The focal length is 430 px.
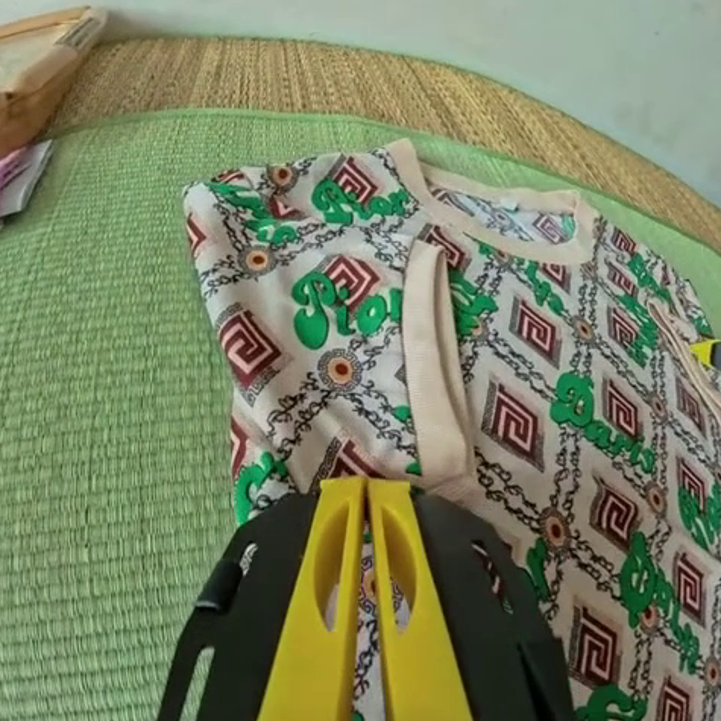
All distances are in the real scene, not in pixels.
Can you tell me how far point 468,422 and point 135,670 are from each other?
0.661ft

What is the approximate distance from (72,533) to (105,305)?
127 mm

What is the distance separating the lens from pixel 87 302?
8.70 inches

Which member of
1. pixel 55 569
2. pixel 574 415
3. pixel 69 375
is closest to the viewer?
pixel 55 569

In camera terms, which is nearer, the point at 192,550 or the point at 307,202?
the point at 192,550

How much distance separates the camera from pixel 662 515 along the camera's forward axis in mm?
241

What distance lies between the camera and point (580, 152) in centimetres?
55.5

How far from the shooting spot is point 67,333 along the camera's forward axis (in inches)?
8.16

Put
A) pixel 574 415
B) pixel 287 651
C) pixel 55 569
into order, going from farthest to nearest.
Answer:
pixel 574 415
pixel 55 569
pixel 287 651

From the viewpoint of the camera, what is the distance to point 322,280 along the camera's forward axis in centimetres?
26.0

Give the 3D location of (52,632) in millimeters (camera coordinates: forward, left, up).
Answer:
(124, 132, -100)

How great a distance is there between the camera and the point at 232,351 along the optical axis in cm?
20.4

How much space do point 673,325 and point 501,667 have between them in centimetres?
44.8

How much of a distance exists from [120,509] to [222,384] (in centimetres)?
7.8

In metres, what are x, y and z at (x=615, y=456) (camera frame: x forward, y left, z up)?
(0.256, -0.174, -0.055)

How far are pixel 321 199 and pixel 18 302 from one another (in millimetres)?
207

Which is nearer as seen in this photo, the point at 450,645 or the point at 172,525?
the point at 450,645

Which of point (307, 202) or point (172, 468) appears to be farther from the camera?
point (307, 202)

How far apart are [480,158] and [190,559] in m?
0.449

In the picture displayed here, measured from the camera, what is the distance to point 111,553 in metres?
0.151

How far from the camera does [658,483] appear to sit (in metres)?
0.256

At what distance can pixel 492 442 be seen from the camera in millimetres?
233

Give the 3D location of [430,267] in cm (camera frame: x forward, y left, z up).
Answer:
(28.1, -4.4, 6.2)
